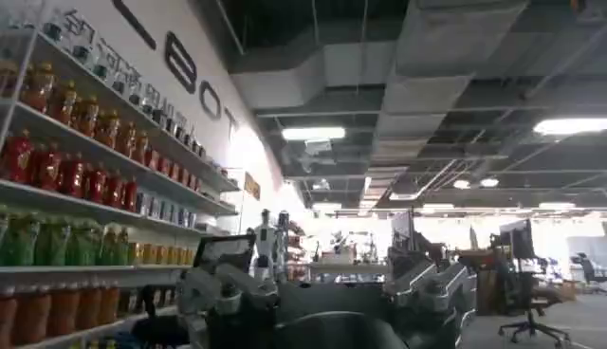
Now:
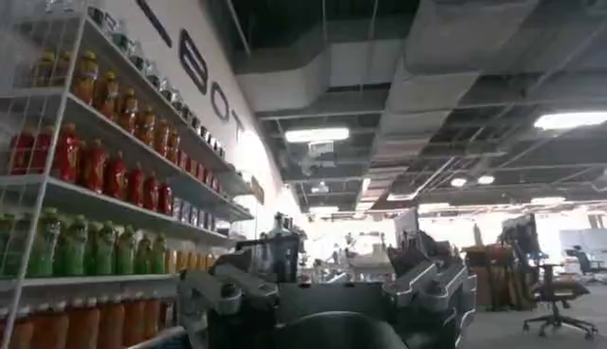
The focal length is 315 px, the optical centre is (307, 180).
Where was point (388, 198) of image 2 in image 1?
[391, 197]
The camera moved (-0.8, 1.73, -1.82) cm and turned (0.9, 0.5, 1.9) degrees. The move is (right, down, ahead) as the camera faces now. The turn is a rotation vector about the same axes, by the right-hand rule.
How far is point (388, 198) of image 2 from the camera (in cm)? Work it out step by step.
Same point in image 1: (391, 197)
Lens distortion: small
Corrected for the turn = (391, 197) rotated by (-0.9, -0.5, -1.9) degrees = (389, 199)
Shift in x = 389 - 388 = 1 px, too small to triangulate
Estimated depth ≈ 404.8 cm
